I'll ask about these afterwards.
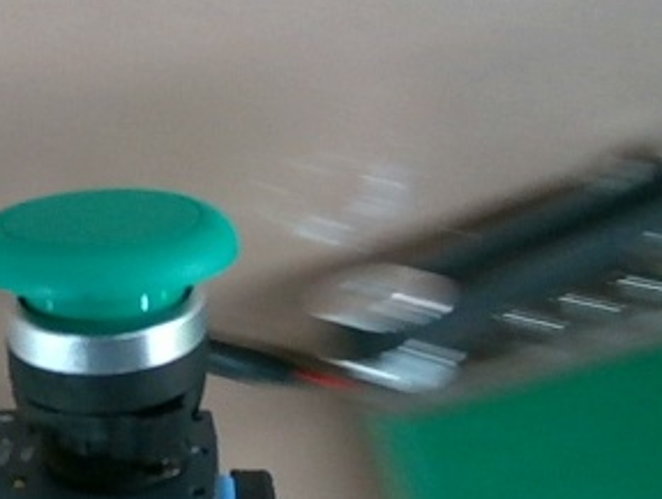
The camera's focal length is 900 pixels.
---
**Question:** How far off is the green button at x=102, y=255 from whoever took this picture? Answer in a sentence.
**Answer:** The distance from the camera to the green button at x=102, y=255 is 12.4 cm.

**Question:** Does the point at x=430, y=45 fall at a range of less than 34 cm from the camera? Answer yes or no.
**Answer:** Yes

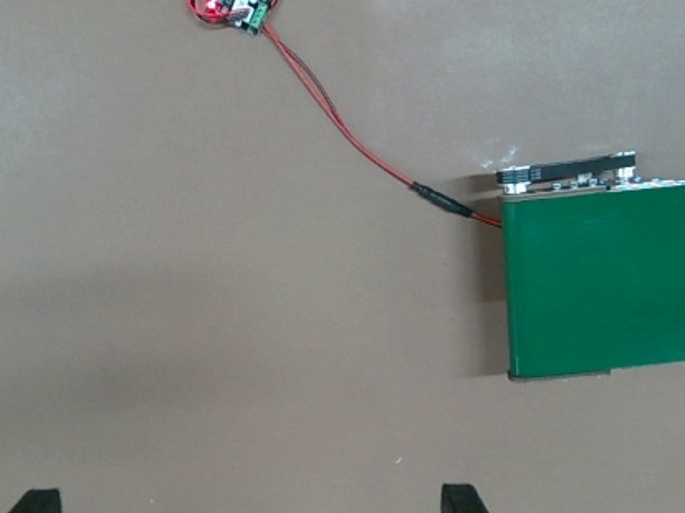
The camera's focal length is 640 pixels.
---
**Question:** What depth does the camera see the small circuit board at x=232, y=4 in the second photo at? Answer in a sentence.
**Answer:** The z-distance from the camera to the small circuit board at x=232, y=4 in the second photo is 53.6 cm.

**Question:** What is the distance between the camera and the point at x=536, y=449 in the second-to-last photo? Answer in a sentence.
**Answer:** Measured from the camera, the point at x=536, y=449 in the second-to-last photo is 23.1 cm away.

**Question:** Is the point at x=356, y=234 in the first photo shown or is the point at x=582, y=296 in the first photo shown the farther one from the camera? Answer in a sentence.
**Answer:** Comparing how far the point at x=356, y=234 in the first photo shown and the point at x=582, y=296 in the first photo shown are from the camera, the farther is the point at x=356, y=234 in the first photo shown.

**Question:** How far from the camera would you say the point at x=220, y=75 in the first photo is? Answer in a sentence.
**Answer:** The distance between the lens and the point at x=220, y=75 in the first photo is 25.8 cm.

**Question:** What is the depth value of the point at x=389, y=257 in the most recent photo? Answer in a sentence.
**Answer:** The point at x=389, y=257 in the most recent photo is at a depth of 59.4 cm.

